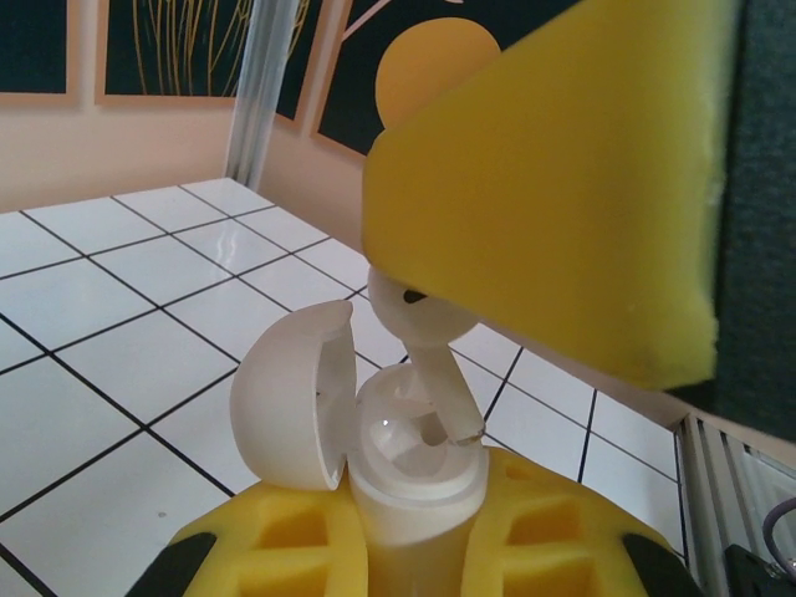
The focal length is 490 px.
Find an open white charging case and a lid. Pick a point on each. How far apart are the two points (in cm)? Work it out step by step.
Open white charging case: pixel (417, 467), depth ≈ 7.2 cm
Lid: pixel (289, 398), depth ≈ 6.5 cm
Difference in the image plane ≈ 2.1 cm
Depth difference = 7.2 - 6.5 = 0.7 cm
Distance = √(difference in the image plane² + depth difference²) = √(2.1² + 0.7²) = 2.2 cm
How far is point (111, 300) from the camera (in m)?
0.433
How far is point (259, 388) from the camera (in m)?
0.066
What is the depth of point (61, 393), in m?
0.339
